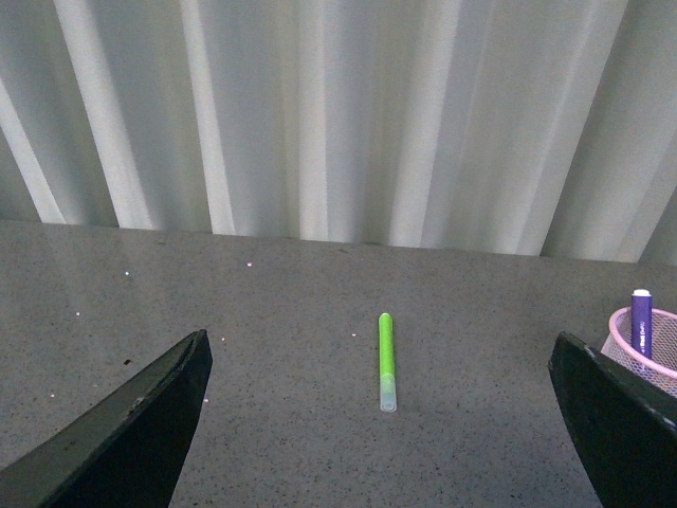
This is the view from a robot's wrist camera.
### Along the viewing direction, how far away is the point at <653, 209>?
0.624 m

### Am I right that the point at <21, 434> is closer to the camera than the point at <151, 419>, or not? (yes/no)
no

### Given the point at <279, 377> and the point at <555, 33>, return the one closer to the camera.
the point at <279, 377>

